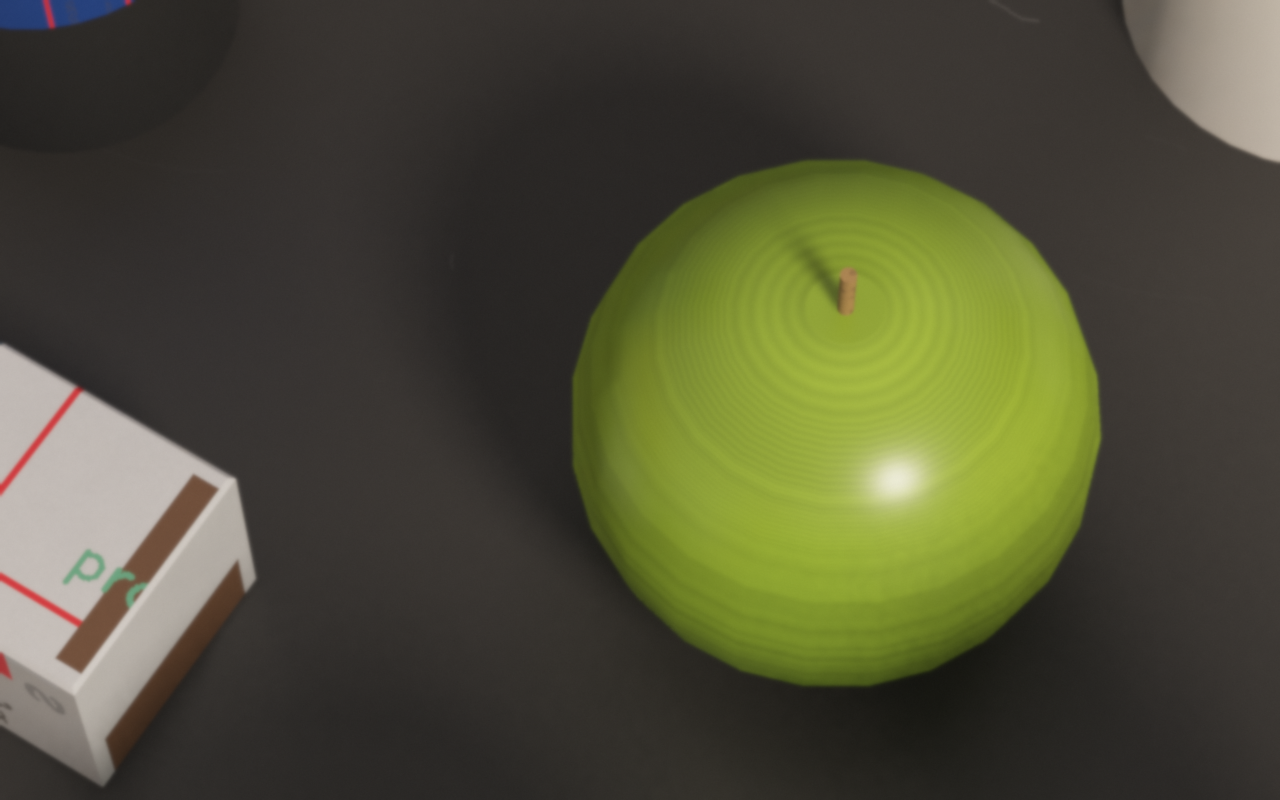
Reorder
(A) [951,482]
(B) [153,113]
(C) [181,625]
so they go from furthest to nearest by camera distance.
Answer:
1. (B) [153,113]
2. (C) [181,625]
3. (A) [951,482]

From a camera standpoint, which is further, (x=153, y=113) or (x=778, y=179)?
(x=153, y=113)

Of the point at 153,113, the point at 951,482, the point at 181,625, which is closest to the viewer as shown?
the point at 951,482

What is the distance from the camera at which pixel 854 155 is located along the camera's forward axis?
27.66 inches

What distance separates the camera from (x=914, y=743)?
65.4 centimetres

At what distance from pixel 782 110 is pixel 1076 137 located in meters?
0.050

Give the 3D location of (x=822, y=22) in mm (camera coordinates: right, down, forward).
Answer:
(32, -65, 715)

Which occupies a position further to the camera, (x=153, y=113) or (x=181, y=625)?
(x=153, y=113)

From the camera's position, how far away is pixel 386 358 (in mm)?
685

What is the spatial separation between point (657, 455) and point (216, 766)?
0.315ft

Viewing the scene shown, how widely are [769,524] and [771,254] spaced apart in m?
0.040

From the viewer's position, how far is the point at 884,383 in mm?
601

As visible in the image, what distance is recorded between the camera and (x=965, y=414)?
60.3 centimetres

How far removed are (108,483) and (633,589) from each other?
0.082 meters

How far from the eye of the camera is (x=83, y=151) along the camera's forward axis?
70.3cm

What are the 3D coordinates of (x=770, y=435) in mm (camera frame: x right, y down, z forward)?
(19, 5, 600)

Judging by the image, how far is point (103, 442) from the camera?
63.5cm

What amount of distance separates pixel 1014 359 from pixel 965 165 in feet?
0.326

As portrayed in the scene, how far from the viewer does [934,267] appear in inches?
24.01

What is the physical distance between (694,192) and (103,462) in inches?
4.78

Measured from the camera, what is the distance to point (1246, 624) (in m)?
0.664

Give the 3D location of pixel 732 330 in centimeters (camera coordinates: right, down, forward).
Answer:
(1.4, -1.0, 60.5)
